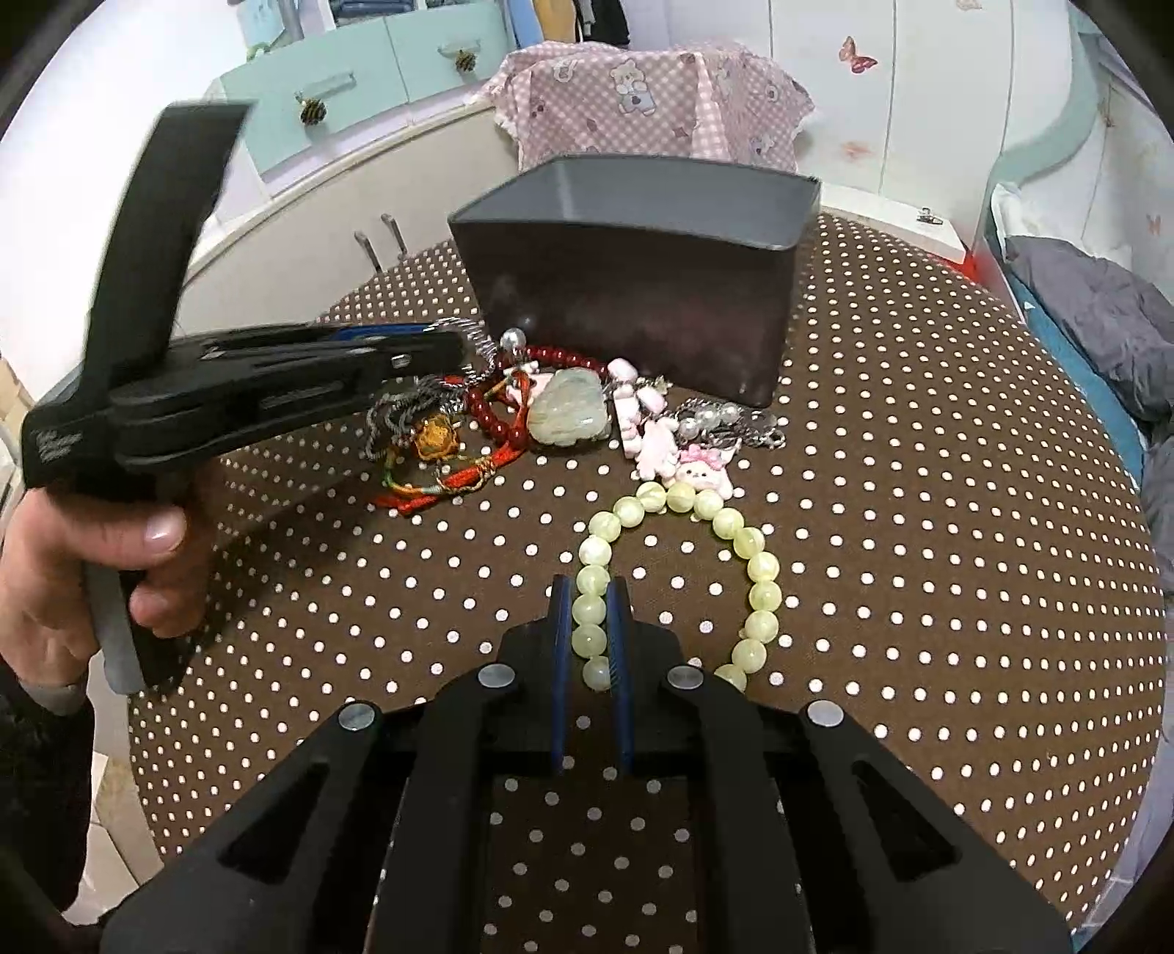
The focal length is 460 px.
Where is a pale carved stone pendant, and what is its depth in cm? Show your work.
Location: (569, 419)
Opposite edges: (528, 416), (604, 400)
Size in the image = √((604 - 528)² + (416 - 400)²) = 78 px
True size ≈ 2.8 cm
Distance = focal length · true size / size in the image = 460 · 2.8 / 78 = 16.5 cm
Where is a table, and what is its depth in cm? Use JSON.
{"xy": [953, 588], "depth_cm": 10.9}
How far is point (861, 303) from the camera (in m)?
0.197
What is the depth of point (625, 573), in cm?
13.5
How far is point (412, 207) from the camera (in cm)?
71.3
